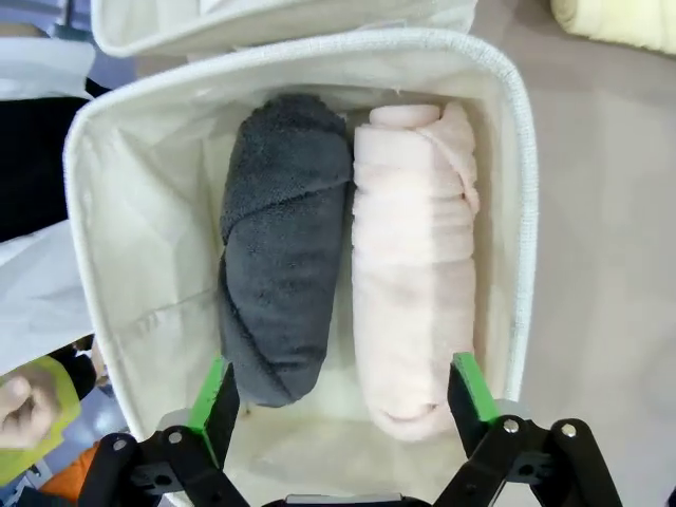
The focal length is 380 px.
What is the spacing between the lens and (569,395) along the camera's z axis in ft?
0.912

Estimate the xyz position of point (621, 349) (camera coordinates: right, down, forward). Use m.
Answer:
(0.242, 0.076, 0.257)

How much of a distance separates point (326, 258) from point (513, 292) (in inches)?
4.78

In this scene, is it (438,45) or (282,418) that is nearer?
(438,45)

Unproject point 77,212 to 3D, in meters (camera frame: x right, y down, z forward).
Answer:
(-0.140, -0.025, 0.173)

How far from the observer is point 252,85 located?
0.168m

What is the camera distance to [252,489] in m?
0.249

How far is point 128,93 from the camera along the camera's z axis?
146 millimetres

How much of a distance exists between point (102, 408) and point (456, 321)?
1.740 meters

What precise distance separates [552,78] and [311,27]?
171 mm

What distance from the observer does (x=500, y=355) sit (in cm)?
16.4

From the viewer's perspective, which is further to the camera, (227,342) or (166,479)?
(227,342)

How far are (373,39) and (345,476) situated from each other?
0.932 ft

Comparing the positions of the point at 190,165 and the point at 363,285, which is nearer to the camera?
the point at 363,285

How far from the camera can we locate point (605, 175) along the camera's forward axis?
22.9 cm

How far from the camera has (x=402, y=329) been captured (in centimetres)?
21.8

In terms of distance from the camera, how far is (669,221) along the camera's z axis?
223 mm
